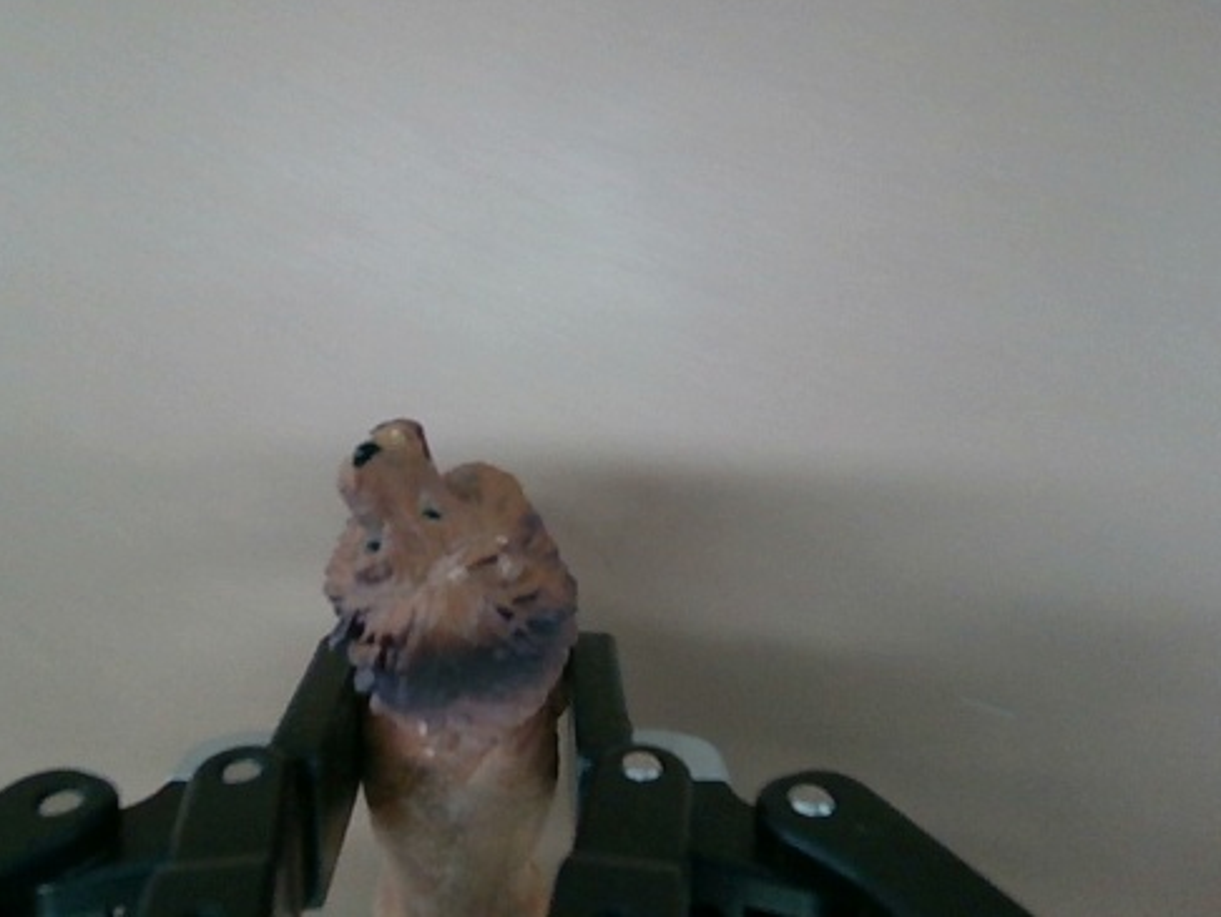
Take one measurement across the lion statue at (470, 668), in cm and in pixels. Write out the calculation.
True span: about 2.9 cm
Edge pixels: (350, 668), (566, 668)
Span in pixels = 566 - 350 = 216 px
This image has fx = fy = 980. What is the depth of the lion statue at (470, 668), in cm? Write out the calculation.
Distance = focal length * true span / span in pixels = 980 * 2.9 / 216 = 13.2 cm
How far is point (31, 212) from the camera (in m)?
0.274
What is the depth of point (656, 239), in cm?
26.2
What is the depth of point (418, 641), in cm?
12.1
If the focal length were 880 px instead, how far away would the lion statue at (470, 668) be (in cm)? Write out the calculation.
Distance = focal length * true span / span in pixels = 880 * 2.9 / 216 = 11.8 cm
